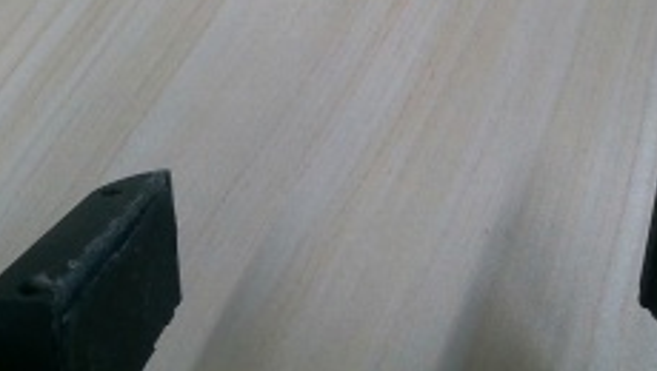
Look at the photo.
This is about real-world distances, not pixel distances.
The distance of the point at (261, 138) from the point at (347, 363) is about 0.052 m.
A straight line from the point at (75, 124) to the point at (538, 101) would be 0.105 m long.
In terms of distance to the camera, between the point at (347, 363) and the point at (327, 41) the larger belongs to the point at (327, 41).
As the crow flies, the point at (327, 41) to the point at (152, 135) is 0.046 m.
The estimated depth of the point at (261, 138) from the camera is 0.138 m.
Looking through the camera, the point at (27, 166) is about 0.133 m away.
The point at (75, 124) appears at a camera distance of 0.138 m.
